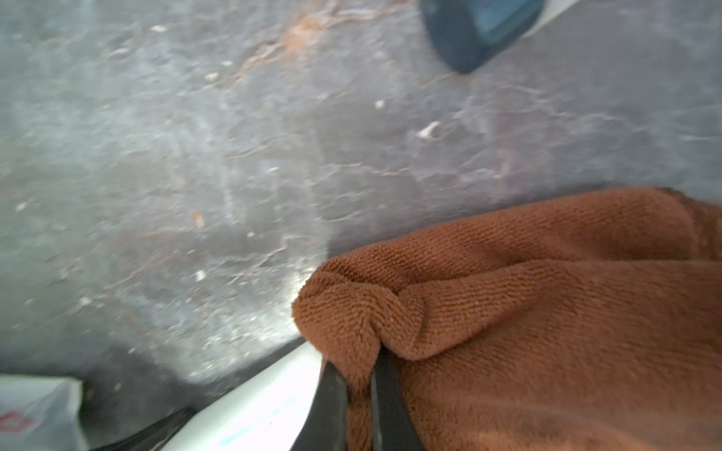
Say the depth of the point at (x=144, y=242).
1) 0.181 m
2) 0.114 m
2
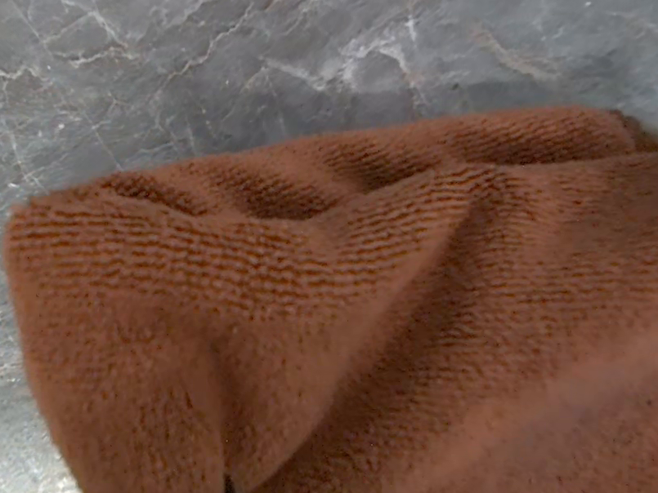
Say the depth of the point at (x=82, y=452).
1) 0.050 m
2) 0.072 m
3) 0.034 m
2
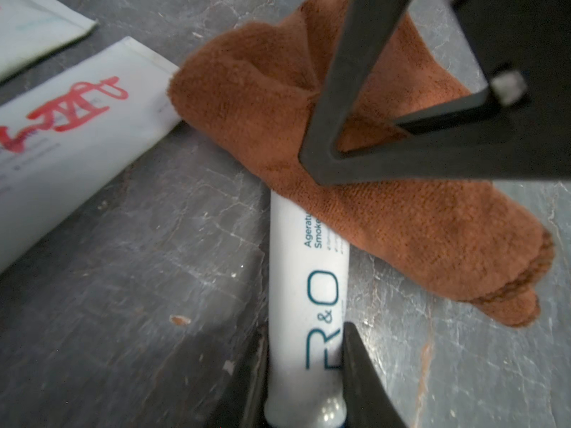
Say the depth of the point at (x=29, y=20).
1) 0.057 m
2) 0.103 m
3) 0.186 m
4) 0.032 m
2
